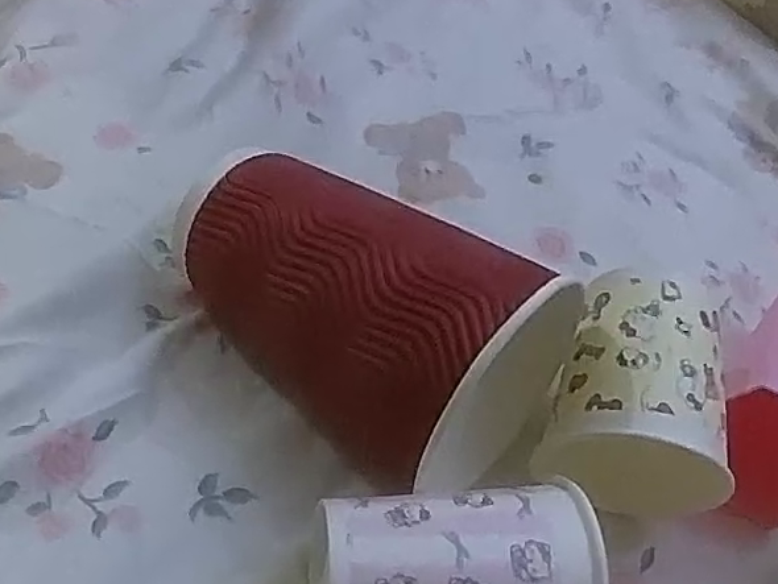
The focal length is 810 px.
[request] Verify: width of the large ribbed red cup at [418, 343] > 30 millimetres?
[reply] Yes.
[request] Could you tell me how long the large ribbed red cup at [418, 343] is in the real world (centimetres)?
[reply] 13.8 centimetres.
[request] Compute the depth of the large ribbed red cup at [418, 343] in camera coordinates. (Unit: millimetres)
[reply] 228 millimetres.
